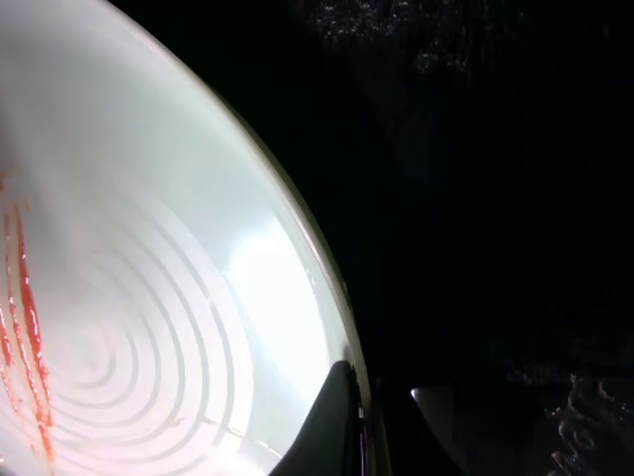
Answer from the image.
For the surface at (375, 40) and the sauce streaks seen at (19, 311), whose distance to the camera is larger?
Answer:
the sauce streaks seen at (19, 311)
